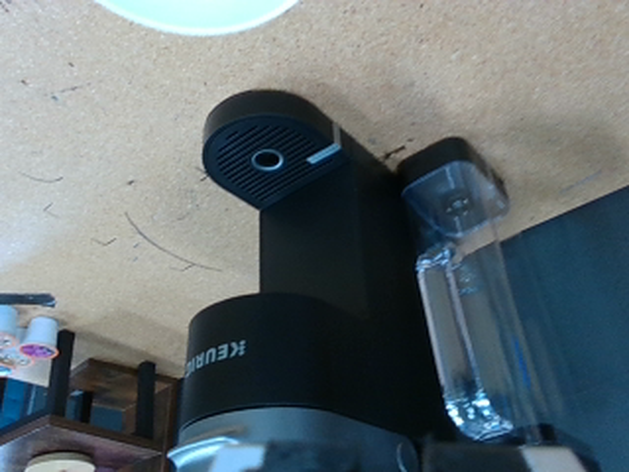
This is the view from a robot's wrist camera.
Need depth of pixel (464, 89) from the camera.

Pixel (464, 89) sits about 0.529 m away.

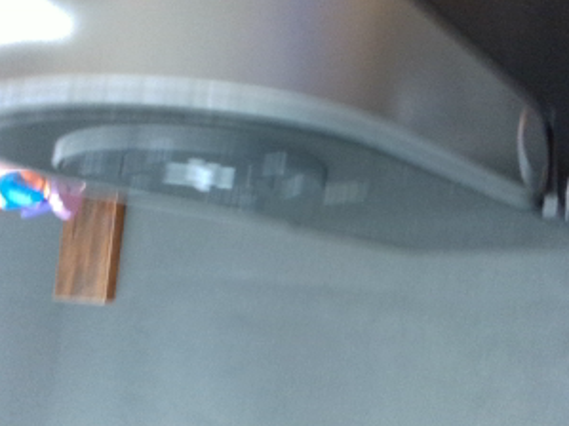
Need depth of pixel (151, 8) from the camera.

Pixel (151, 8) sits about 0.095 m away.

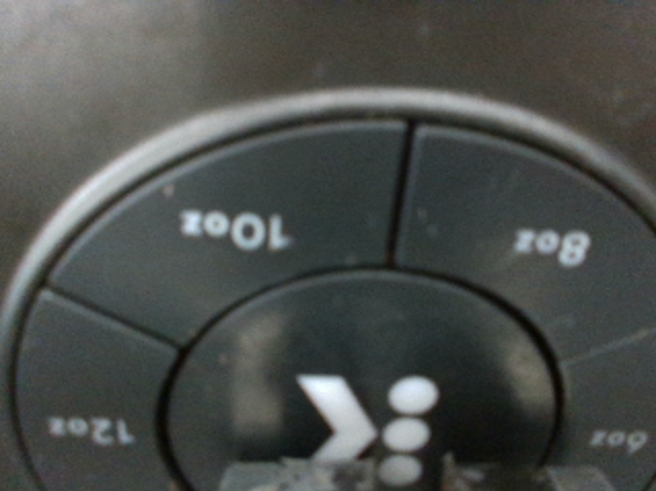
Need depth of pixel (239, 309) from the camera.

Pixel (239, 309) sits about 0.055 m away.

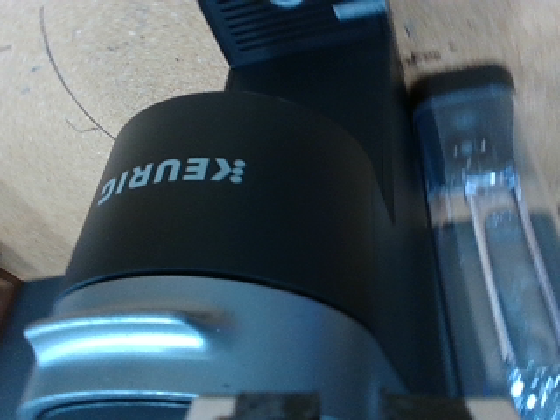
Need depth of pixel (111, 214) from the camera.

Pixel (111, 214) sits about 0.179 m away.

